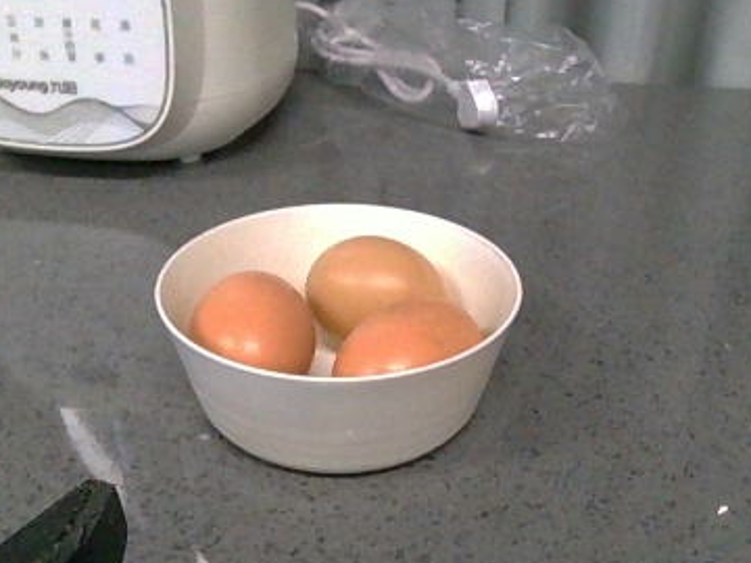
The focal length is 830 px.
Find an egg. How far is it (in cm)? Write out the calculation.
Location: (249, 320)
Edges: (201, 300), (314, 337)
Apparent size = √((314 - 201)² + (337 - 300)²) = 119 px
True size ≈ 3.9 cm
Distance from the camera = focal length × true size / apparent size = 830 × 3.9 / 119 = 27.2 cm
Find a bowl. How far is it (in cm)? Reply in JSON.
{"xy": [320, 424], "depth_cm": 23.7}
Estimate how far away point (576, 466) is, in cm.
26.7
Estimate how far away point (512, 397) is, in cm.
29.9
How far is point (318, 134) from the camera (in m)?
0.55
